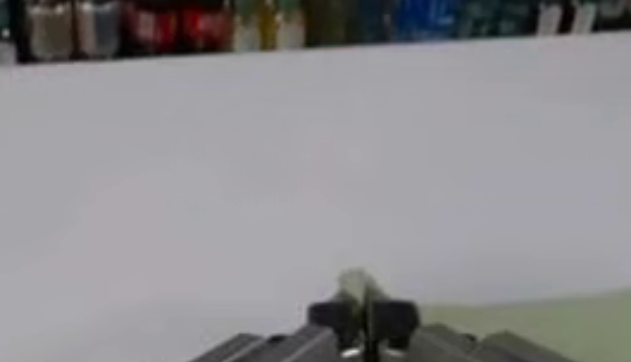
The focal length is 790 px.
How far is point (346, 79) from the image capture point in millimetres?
438

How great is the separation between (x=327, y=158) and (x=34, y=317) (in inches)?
6.01

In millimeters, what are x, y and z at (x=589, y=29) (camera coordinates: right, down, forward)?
(504, -279, 1427)

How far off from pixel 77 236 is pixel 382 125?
0.163m

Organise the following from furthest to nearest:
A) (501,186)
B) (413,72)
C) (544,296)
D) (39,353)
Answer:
(413,72)
(501,186)
(544,296)
(39,353)

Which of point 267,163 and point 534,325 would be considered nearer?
point 534,325

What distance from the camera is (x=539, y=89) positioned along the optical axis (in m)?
0.447

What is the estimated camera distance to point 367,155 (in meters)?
0.377

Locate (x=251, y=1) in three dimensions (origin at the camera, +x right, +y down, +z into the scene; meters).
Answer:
(-0.099, -0.278, 1.196)

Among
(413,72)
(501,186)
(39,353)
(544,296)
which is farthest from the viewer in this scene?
(413,72)

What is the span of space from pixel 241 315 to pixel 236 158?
0.099 meters

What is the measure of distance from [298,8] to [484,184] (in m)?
0.943

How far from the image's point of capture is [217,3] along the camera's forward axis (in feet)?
3.857

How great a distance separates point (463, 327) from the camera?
290mm

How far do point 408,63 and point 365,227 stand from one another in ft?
0.523

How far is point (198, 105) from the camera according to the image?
40.1 cm

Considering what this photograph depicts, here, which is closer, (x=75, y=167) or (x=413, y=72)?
(x=75, y=167)

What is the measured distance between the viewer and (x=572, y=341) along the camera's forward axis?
289mm

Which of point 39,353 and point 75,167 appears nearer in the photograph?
point 39,353

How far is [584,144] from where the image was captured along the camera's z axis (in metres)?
0.405

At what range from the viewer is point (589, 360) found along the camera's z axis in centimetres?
28.2

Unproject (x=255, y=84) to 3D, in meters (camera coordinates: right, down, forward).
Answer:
(-0.032, -0.053, 0.425)

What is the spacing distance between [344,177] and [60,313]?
139 mm
